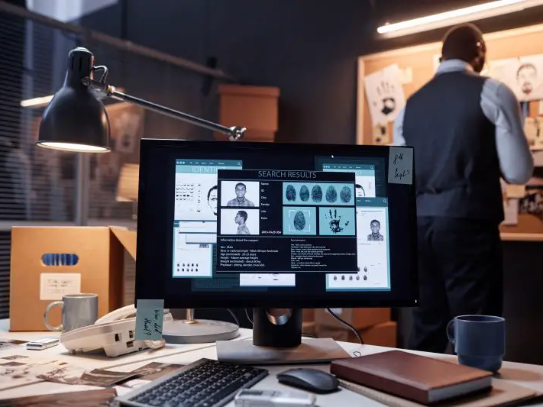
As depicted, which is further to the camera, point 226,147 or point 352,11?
point 352,11

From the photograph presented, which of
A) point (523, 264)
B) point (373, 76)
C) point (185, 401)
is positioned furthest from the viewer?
point (373, 76)

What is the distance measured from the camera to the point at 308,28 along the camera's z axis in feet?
11.5

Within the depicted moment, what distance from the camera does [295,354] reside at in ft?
3.54

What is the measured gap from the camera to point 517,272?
2.66 m

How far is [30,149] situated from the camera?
2672 mm

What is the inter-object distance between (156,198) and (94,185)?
6.24 feet

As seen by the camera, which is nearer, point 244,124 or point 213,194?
point 213,194

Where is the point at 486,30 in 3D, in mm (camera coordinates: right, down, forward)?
(1093, -883, 2794)

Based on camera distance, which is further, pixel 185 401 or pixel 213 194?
pixel 213 194

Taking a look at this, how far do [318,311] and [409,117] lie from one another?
1.18m

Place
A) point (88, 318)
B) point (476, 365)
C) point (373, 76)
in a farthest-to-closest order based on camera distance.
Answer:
point (373, 76), point (88, 318), point (476, 365)

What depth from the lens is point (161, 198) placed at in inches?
43.0

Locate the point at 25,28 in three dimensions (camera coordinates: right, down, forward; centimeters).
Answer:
(-118, -84, 267)

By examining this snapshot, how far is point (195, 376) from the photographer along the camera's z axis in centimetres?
91

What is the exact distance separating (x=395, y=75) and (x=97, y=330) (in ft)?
7.83

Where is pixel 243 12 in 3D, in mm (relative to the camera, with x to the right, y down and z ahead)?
(-195, -1317, 3808)

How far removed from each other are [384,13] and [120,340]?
262cm

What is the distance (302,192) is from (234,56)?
2.89 meters

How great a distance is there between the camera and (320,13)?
3449 millimetres

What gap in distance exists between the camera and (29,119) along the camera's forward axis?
104 inches

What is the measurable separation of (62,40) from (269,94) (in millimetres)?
1135

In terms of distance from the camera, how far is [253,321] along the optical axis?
3.81 ft
